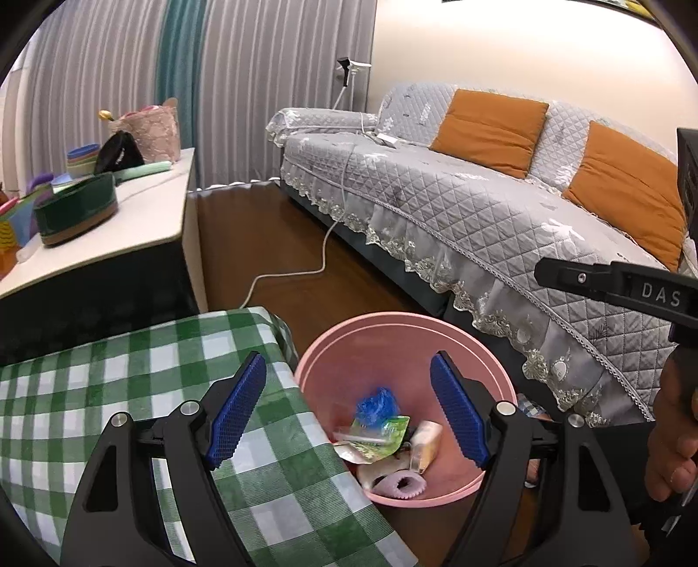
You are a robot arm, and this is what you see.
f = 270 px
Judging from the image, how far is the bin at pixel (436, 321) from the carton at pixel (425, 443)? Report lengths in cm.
19.7
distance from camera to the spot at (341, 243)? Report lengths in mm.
1133
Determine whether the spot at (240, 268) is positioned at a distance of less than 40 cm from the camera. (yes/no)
no
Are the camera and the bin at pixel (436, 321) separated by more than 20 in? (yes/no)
no
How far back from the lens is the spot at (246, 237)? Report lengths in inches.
44.0
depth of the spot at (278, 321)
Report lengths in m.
0.355
